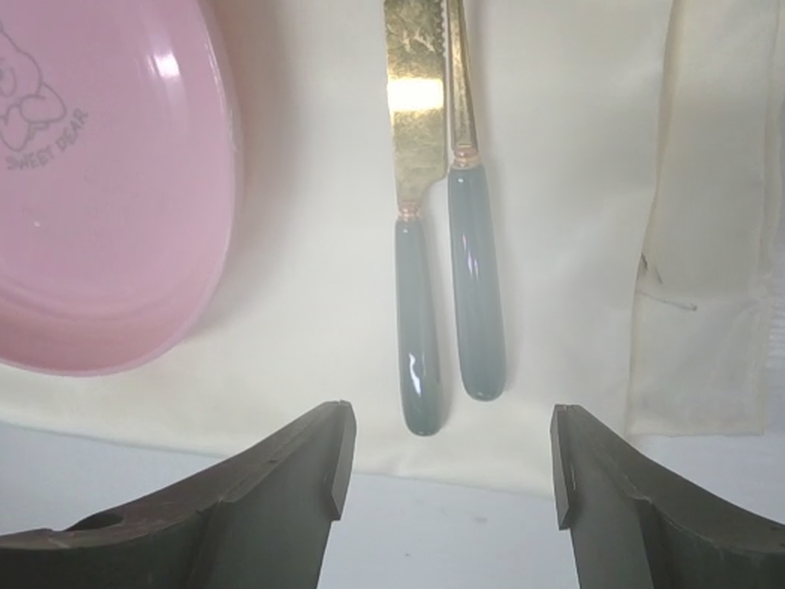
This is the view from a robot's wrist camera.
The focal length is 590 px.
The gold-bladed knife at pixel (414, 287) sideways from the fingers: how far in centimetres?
left by 1.4
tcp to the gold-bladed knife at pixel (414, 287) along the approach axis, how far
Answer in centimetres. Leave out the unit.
5.6
